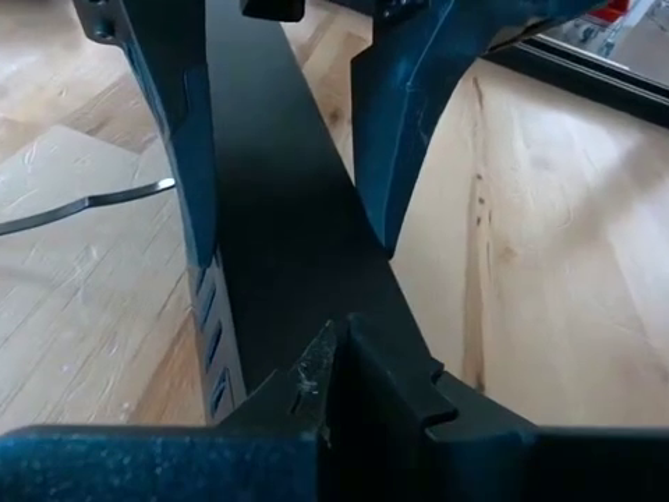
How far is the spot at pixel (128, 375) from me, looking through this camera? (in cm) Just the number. 12
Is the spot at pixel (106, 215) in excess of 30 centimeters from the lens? no
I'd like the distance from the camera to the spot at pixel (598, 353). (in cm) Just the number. 18
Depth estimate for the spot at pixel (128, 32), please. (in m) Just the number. 0.10
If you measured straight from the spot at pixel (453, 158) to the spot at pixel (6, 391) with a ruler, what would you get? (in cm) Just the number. 22
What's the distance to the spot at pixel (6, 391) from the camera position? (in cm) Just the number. 11
